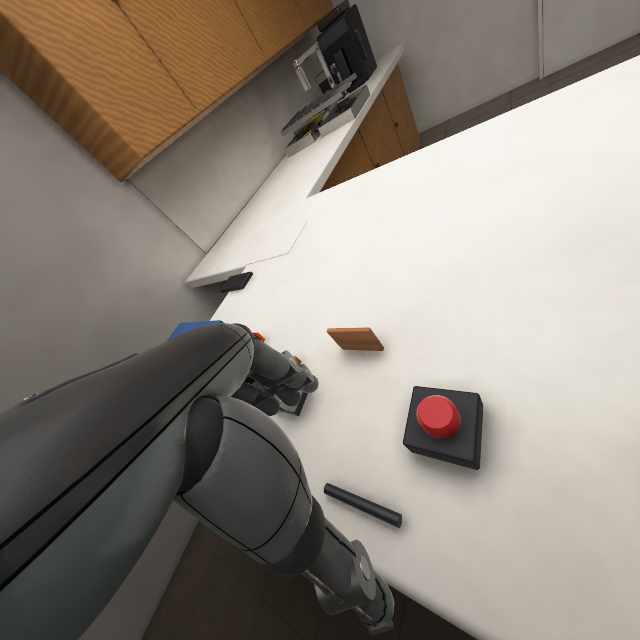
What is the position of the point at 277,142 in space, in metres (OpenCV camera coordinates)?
(-0.357, -1.493, 2.262)

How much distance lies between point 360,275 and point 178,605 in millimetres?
1934

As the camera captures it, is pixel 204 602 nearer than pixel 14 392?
No

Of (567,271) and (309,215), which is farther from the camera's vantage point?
(309,215)

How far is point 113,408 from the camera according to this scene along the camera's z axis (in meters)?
0.06

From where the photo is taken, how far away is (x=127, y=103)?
1.15m

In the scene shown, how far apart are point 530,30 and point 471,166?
3.17 m

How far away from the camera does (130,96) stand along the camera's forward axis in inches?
45.74

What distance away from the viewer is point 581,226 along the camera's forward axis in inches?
18.51

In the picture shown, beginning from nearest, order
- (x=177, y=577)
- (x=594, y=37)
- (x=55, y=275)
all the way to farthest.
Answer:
(x=55, y=275) < (x=177, y=577) < (x=594, y=37)

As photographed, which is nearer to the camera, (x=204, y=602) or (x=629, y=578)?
(x=629, y=578)

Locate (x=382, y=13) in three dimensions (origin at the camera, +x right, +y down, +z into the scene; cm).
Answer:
(62.4, -306.2, 268.7)

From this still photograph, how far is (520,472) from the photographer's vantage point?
322mm

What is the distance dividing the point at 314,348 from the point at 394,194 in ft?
1.98

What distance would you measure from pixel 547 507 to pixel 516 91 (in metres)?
3.92

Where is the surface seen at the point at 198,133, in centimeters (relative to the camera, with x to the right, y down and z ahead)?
(-77.8, -119.4, 172.2)

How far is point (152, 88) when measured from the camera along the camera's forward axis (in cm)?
123.2

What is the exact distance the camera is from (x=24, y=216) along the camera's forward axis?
1.13 m

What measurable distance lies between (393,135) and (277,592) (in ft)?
11.08

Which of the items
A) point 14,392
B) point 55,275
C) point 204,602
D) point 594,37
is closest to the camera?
point 14,392

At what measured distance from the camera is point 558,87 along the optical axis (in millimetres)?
2382

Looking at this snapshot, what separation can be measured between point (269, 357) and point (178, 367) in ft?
0.26

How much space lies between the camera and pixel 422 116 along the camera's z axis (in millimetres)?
3253
